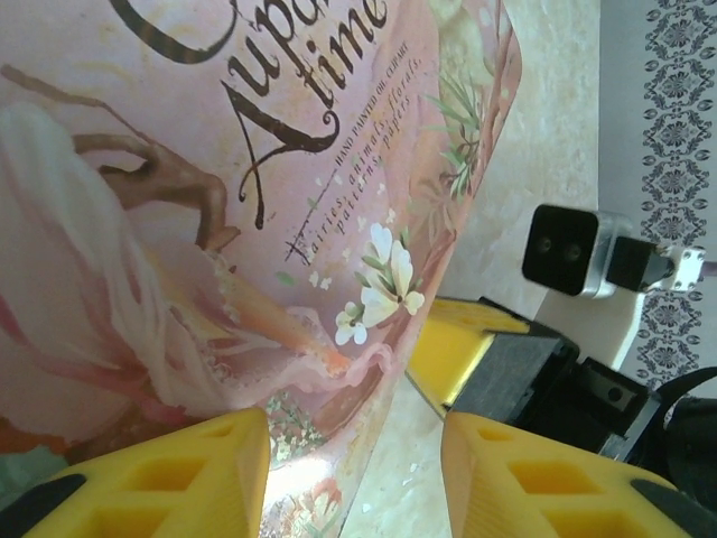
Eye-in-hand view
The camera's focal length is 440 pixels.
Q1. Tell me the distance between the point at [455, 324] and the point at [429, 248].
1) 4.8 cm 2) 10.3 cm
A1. 1

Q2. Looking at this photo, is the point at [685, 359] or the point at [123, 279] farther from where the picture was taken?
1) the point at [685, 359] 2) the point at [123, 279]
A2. 1

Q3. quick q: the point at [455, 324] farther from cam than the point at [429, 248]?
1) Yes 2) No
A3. 1

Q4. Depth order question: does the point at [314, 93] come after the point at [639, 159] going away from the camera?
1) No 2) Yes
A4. 1

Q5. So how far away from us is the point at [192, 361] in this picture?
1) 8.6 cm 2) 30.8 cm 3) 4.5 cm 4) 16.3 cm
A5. 1

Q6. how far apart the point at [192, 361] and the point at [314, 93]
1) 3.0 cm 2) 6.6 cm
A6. 2

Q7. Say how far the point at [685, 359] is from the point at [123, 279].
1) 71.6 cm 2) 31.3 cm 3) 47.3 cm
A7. 1

